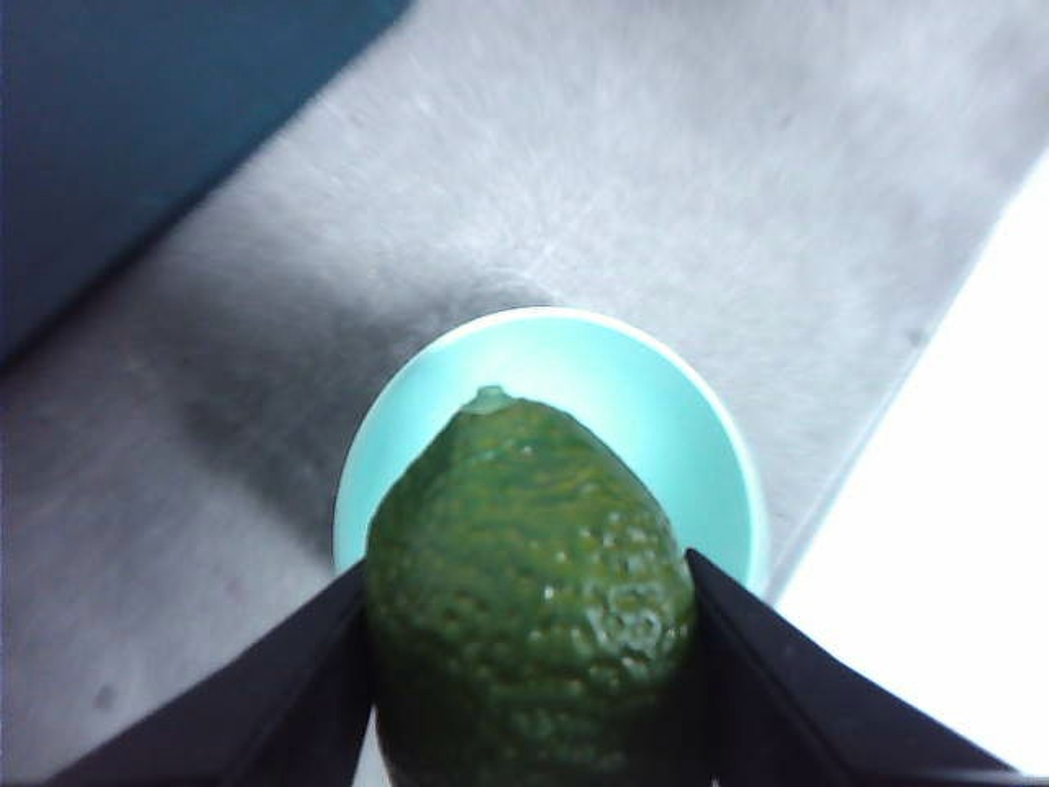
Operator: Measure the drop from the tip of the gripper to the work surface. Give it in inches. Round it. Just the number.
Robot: 5
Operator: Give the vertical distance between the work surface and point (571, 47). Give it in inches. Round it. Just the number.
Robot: 0
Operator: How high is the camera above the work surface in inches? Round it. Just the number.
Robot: 10
